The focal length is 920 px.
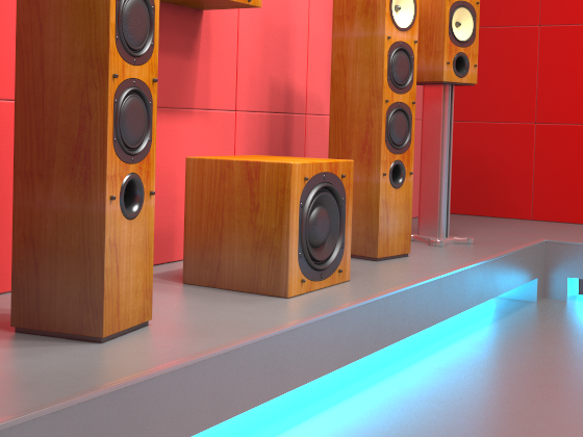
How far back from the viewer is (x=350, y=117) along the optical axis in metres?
3.20

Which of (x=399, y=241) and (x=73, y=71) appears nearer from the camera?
(x=73, y=71)

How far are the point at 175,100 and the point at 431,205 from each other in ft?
4.13

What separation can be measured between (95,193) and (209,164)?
27.3 inches

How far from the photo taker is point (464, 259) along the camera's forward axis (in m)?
3.28

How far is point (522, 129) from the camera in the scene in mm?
4753

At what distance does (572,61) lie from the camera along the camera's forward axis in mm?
4595

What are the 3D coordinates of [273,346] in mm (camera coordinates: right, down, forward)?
(-40, 283, 2060)

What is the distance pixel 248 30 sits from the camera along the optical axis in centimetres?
328

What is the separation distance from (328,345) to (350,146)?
3.56 feet

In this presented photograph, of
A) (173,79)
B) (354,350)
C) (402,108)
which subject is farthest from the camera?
(402,108)

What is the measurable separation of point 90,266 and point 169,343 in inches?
9.0

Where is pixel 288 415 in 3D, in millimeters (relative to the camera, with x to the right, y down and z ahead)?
(-6, 480, 2288)

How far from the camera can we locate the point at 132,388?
1654 mm

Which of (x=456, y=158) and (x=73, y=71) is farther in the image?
(x=456, y=158)

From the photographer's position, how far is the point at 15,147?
195cm

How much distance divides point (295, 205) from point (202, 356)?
0.71 m

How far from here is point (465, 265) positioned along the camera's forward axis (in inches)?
123

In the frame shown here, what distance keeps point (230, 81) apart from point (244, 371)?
1.49 m

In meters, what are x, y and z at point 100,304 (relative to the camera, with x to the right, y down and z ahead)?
(-0.39, 0.17, 1.90)

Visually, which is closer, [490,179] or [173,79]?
[173,79]

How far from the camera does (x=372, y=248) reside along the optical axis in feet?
10.4

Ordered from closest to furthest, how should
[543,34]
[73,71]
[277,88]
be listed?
[73,71] → [277,88] → [543,34]
